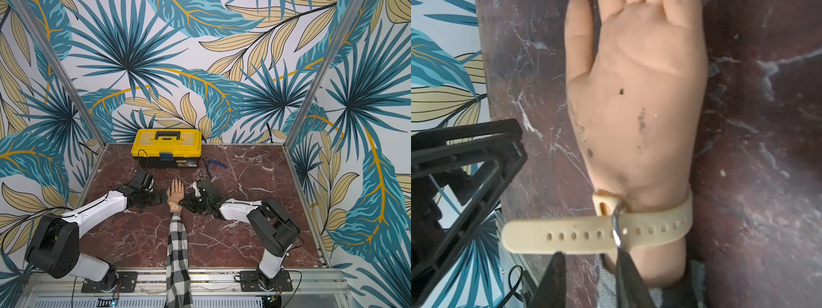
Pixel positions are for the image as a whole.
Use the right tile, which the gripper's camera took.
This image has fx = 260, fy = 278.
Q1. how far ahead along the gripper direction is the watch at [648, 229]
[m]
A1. 0.021 meters

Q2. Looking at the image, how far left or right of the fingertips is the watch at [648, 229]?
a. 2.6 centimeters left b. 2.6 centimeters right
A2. b. 2.6 centimeters right

